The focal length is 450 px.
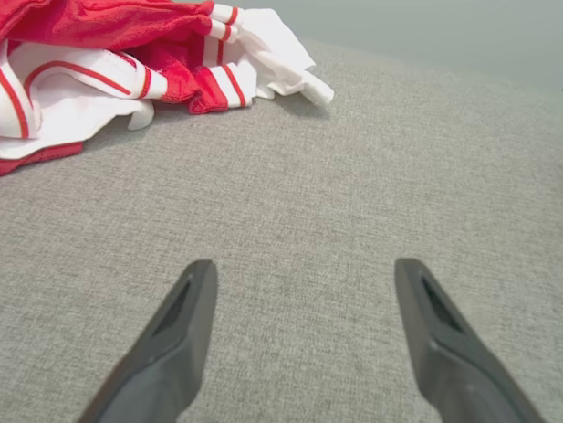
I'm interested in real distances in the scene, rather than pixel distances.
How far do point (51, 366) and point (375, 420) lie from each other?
11.2 centimetres

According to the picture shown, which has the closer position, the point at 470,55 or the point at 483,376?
the point at 483,376

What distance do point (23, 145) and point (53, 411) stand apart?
0.442ft

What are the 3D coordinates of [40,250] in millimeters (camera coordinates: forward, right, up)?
(188, -98, -16)

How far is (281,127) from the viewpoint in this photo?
0.272m

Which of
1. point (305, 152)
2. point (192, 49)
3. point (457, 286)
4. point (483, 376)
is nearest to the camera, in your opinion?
point (483, 376)

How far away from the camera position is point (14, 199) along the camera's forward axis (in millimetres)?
210

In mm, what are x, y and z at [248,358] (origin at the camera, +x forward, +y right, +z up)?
(159, -12, -53)

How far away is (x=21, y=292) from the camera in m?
0.173

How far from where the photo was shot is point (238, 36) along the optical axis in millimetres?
289

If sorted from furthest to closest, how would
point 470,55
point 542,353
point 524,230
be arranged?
point 470,55
point 524,230
point 542,353

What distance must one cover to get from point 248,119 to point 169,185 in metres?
0.078

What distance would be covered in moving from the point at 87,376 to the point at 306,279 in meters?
0.087

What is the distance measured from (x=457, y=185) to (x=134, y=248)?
169mm

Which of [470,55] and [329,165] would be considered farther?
[470,55]

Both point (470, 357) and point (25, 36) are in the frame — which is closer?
point (470, 357)

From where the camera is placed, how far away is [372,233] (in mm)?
207

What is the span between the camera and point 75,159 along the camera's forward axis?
0.770ft

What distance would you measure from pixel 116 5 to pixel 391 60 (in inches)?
9.60

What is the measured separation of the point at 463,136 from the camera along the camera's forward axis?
0.942ft

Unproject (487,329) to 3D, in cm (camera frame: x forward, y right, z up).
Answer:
(17.2, 8.3, -4.8)

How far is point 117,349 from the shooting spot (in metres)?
0.159

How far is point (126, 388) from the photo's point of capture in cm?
7.1
